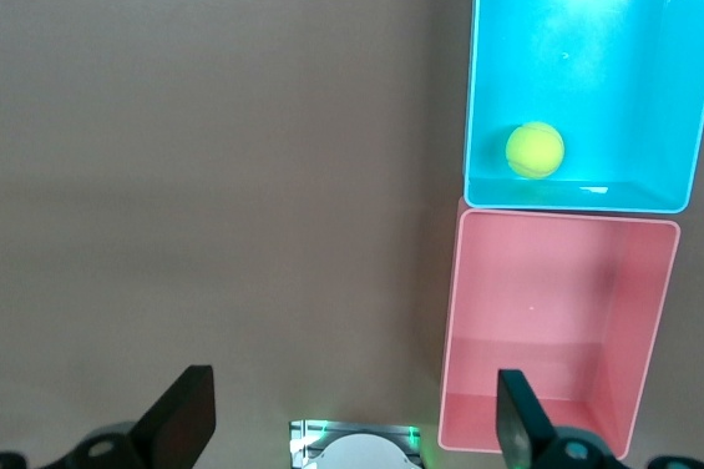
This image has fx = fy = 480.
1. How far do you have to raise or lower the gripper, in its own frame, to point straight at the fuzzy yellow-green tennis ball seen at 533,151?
Up: 7.4 centimetres.
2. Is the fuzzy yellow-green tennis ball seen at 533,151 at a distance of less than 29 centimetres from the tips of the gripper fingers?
Nope.
